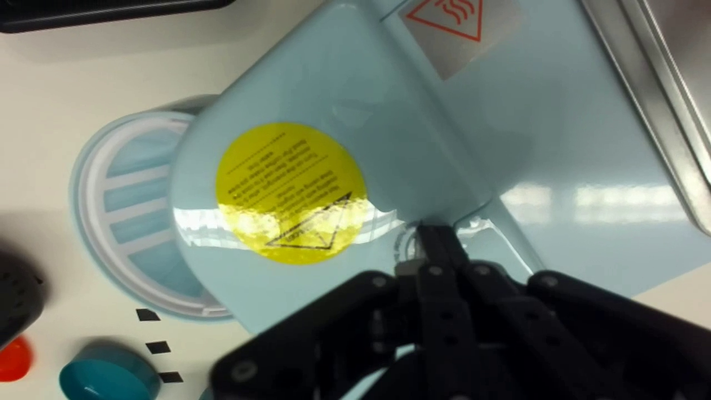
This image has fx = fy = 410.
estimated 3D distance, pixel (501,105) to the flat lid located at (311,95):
7 cm
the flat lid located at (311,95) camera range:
16 cm
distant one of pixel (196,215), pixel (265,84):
pixel (196,215)
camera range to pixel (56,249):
44 cm
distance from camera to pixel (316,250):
19 cm
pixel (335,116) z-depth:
16 cm
